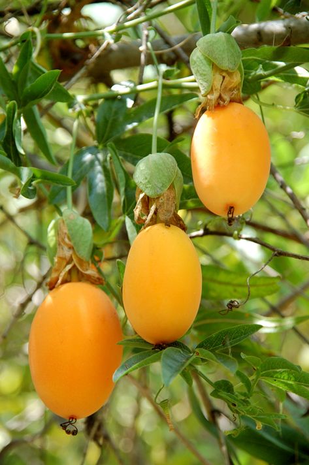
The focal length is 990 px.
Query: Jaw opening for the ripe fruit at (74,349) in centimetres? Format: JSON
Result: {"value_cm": 4.2}
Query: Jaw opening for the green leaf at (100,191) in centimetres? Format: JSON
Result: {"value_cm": 1.4}
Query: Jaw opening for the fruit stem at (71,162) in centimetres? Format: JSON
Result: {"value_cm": 0.2}
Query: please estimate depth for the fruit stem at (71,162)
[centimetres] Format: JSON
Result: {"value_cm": 51.7}
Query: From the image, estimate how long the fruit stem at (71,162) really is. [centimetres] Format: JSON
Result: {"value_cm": 4.7}
